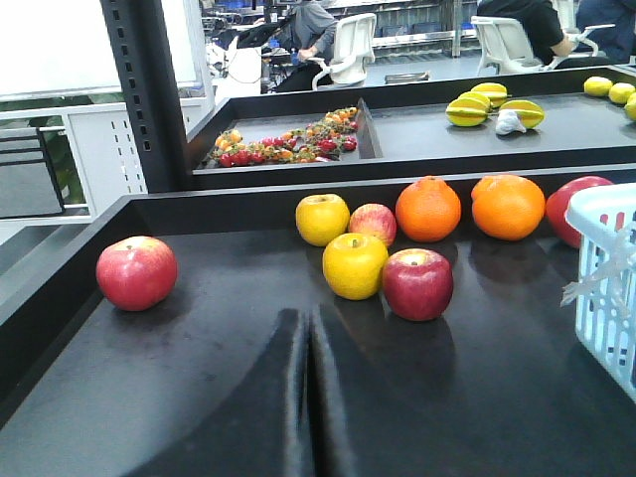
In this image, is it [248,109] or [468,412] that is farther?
[248,109]

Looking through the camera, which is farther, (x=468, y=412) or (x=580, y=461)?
(x=468, y=412)

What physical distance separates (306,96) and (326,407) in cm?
153.3

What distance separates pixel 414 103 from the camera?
153.8 centimetres

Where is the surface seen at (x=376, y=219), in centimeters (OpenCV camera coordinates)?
(10.0, 0.0, 70.0)

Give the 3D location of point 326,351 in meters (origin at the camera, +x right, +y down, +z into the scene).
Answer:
(0.004, 0.025, 0.093)

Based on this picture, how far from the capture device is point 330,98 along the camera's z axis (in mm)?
1546

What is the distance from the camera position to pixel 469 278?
2.102ft

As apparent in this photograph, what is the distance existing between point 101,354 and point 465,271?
1.519 ft

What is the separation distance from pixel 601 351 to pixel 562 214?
0.26m

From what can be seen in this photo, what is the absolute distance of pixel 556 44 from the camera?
2.46 metres

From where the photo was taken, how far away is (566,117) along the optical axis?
1268mm

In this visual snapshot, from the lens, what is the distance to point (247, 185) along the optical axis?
926mm

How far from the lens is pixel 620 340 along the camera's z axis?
1.366 ft

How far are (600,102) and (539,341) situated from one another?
112.2 cm

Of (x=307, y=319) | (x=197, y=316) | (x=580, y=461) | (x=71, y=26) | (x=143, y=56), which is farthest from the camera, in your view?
(x=71, y=26)

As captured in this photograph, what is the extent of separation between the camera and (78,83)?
1537mm

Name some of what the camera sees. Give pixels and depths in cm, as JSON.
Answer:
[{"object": "red apple", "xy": [417, 282], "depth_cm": 53.7}, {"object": "lone apple", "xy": [137, 273], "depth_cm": 59.5}]
